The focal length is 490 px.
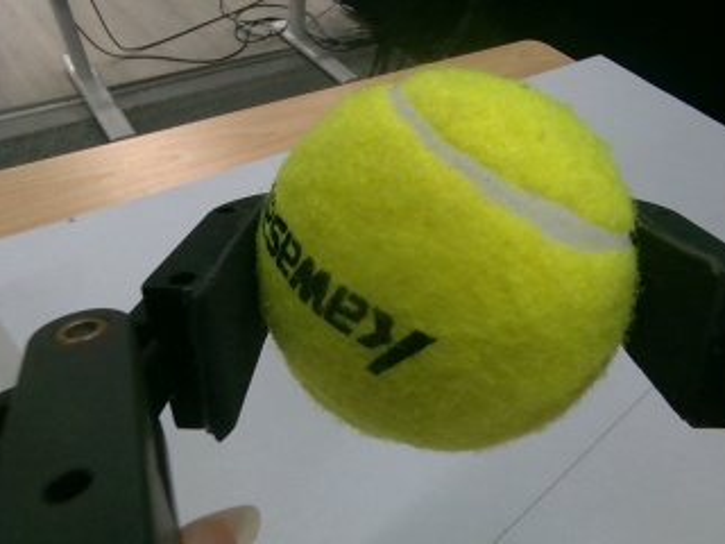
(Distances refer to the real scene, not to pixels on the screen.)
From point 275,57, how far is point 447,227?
206.9cm

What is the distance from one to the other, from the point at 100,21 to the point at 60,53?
0.24 m

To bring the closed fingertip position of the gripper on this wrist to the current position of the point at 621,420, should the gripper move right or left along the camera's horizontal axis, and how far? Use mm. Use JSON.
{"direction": "right", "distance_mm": 131}

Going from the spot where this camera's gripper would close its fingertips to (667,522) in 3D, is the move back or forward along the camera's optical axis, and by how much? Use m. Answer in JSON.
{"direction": "forward", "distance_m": 0.121}

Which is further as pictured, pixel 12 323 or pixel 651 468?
pixel 12 323

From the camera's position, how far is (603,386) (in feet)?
0.91

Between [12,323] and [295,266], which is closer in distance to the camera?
[295,266]

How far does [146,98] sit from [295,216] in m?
1.81

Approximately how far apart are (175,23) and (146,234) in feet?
6.80

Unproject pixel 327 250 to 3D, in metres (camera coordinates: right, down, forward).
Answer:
(-0.005, -0.003, 0.079)

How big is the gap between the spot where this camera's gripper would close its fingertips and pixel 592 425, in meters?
0.21

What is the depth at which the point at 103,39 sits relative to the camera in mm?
1884

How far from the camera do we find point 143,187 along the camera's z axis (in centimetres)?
38.7

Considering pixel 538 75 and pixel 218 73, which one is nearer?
pixel 538 75

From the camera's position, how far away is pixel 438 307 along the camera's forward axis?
0.233 feet

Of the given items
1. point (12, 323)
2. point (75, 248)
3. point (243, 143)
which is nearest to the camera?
point (12, 323)

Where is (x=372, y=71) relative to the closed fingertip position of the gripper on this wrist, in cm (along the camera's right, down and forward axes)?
(2.9, -77.6, 180.8)

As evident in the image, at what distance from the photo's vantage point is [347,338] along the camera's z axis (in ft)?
0.26

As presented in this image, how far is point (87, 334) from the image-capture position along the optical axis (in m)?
0.08

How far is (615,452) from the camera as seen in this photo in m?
0.25

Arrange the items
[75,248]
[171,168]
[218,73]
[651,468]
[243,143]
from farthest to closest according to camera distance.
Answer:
[218,73]
[243,143]
[171,168]
[75,248]
[651,468]

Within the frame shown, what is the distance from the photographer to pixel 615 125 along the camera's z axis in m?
0.48

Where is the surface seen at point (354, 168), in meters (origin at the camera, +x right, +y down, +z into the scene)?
(-0.001, -0.016, 0.076)

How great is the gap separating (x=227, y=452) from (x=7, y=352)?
0.318 feet

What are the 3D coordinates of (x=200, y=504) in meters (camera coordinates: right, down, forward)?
(-0.070, 0.101, 0.219)

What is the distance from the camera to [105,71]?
1.74m
